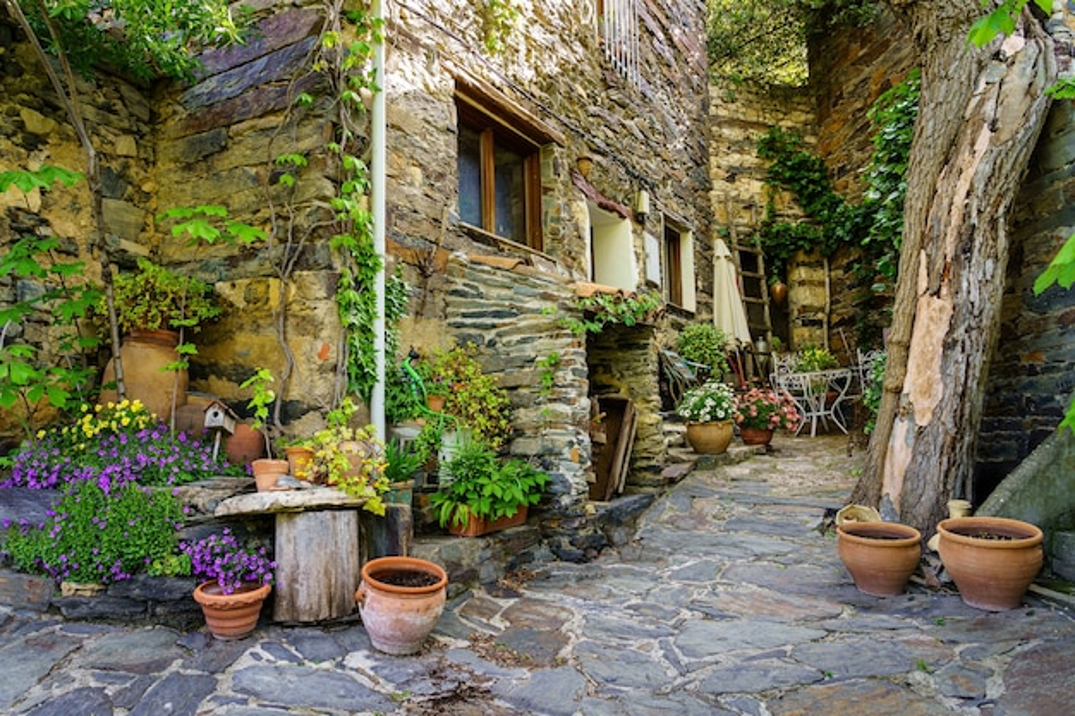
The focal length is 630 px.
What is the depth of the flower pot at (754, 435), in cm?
720.7
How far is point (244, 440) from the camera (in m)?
3.658
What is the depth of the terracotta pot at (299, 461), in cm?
333.0
